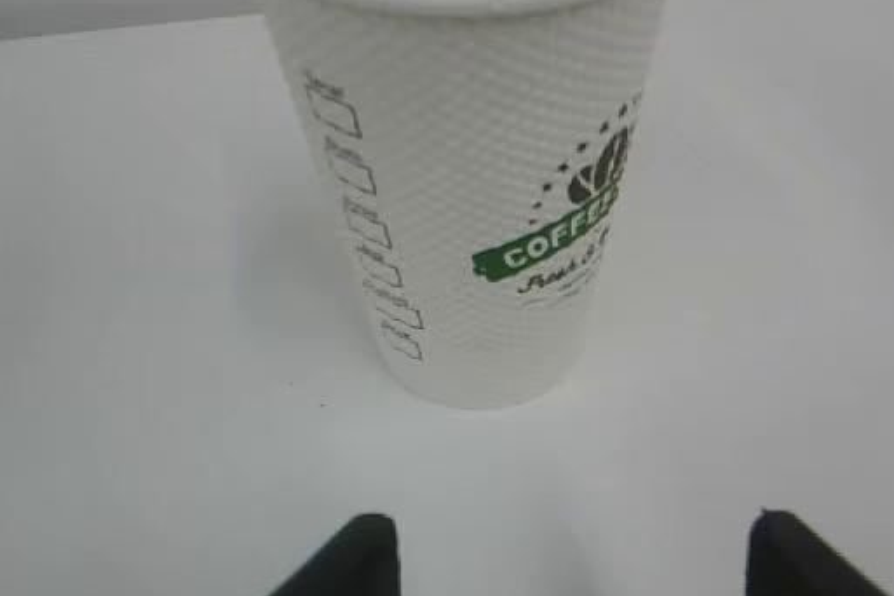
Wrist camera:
**Question:** Give the vertical distance between the gripper's pointing direction and the paper cup in the hand-mounted camera view. Give it in cm.
**Answer:** 5.8 cm up

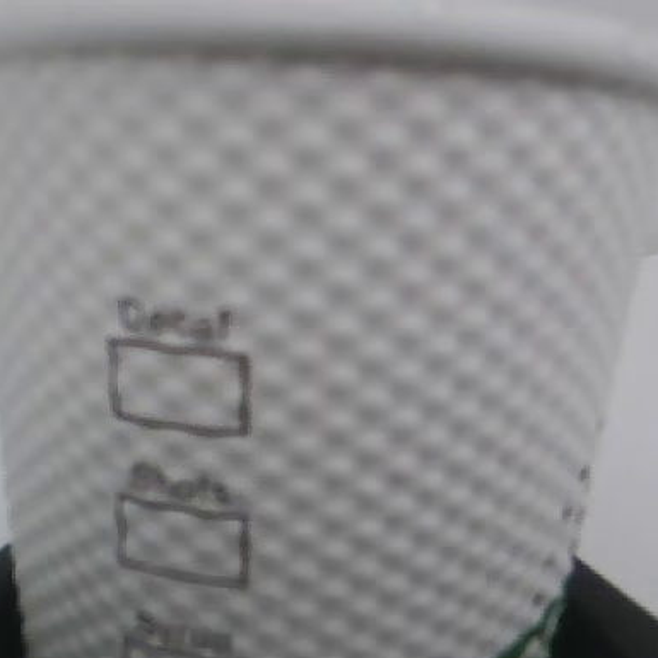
**Question:** Give the vertical distance between the gripper's pointing direction and the paper cup in the hand-mounted camera view. Give it in cm.
**Answer:** 6.0 cm up

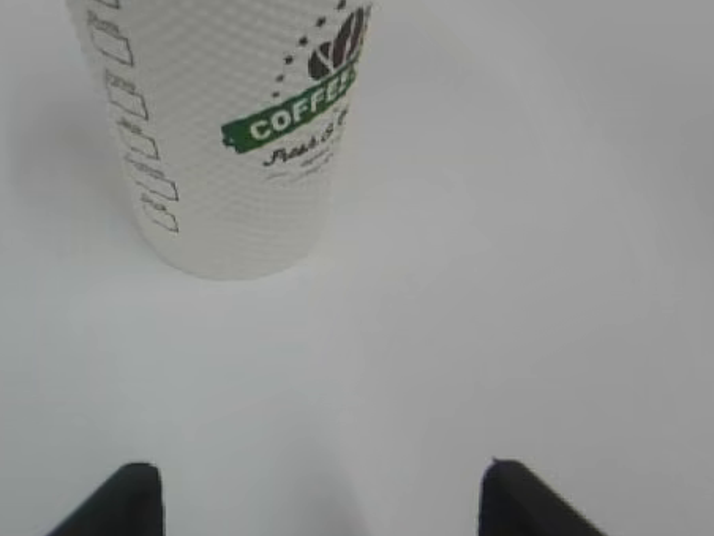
**Question:** Give the vertical distance between the gripper's pointing direction and the paper cup in the hand-mounted camera view. Give it in cm.
**Answer:** 6.4 cm up

